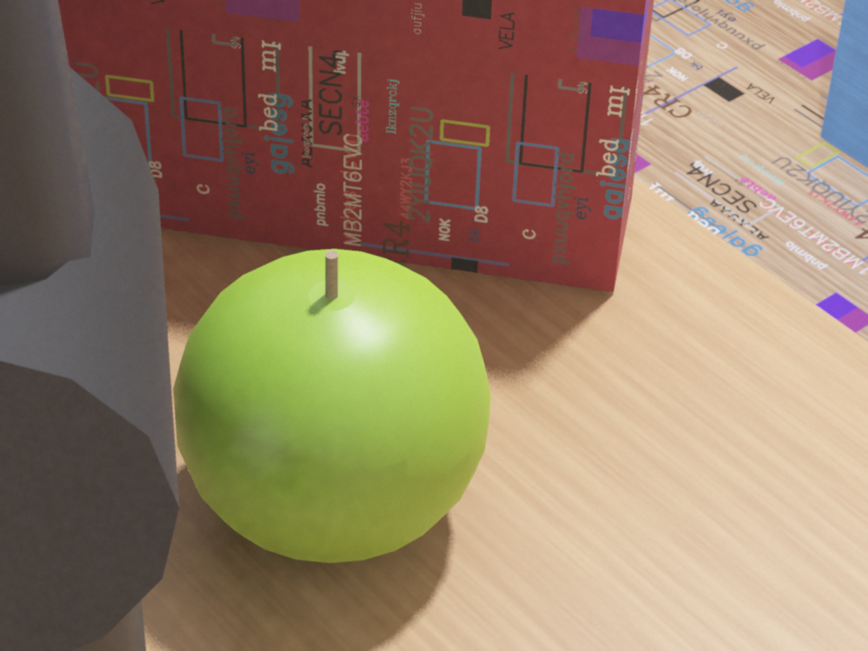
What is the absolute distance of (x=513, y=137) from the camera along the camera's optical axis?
1.589ft

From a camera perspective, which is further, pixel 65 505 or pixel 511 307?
pixel 511 307

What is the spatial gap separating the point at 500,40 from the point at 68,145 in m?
0.23

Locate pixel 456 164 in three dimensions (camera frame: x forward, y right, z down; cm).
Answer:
(49.2, 0.5, -3.6)

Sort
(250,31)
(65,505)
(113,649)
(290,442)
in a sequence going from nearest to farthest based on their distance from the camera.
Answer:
1. (65,505)
2. (113,649)
3. (290,442)
4. (250,31)

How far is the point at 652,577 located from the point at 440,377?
0.07 meters

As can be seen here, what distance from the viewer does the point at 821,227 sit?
199.8cm

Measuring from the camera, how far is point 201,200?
1.683 ft

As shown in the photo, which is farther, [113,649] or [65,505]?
[113,649]

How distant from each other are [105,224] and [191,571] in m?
0.18

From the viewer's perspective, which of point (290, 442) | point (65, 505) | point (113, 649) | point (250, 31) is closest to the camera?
point (65, 505)

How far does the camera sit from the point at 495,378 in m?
0.49

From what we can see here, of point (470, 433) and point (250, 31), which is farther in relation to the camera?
point (250, 31)

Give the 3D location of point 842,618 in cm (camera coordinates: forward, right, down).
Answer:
(43.7, 8.2, 5.9)

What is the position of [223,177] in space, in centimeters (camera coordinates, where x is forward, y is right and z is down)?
(50.7, -4.9, -3.5)

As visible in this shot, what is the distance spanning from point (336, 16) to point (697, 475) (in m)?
0.13

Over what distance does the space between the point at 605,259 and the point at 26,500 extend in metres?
0.27

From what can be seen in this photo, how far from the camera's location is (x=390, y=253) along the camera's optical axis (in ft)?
1.68

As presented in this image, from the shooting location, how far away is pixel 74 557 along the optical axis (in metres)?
0.26

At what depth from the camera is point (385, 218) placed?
506mm

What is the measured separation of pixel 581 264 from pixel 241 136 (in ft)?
0.28

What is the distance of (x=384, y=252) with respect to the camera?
0.51m

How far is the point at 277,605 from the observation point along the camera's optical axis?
1.428 feet
